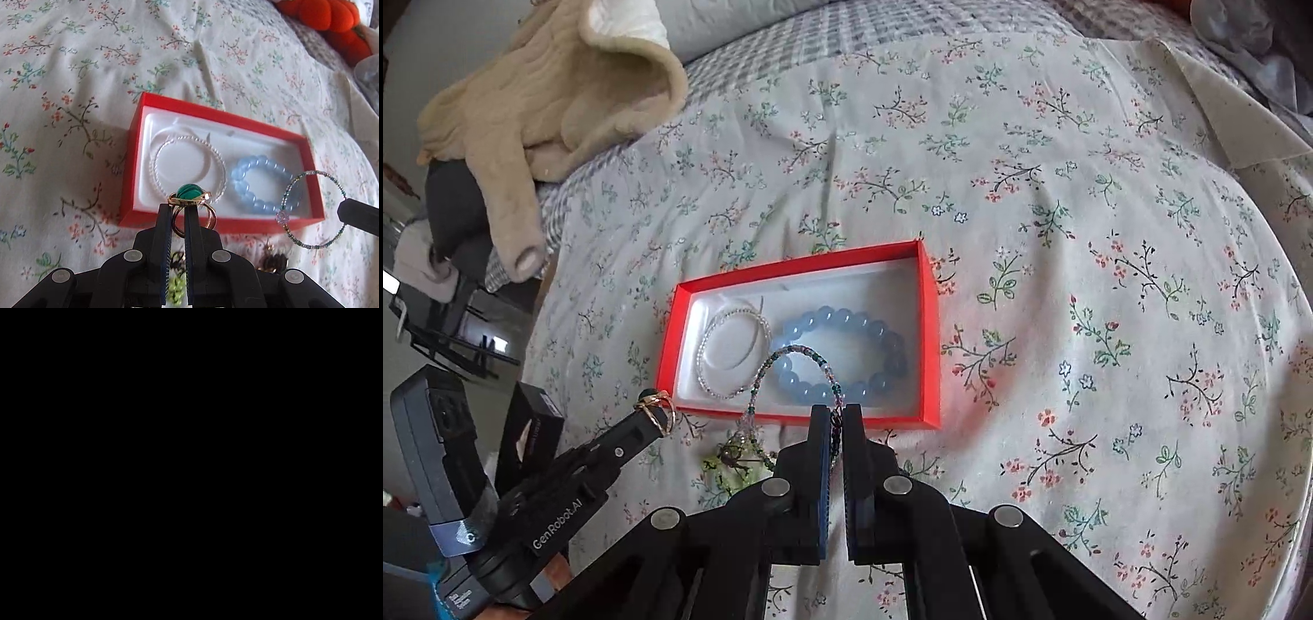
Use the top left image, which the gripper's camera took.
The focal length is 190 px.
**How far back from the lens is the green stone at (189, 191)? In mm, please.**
I'd say 125 mm.

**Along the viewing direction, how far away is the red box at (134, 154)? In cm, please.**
The red box at (134, 154) sits about 14.8 cm away.

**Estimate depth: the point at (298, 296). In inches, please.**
2.3 in, roughly.

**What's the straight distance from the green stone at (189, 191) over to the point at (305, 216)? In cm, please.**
Around 14.0 cm, point to point.

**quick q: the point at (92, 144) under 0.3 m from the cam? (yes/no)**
yes

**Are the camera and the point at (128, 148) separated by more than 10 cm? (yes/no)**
yes

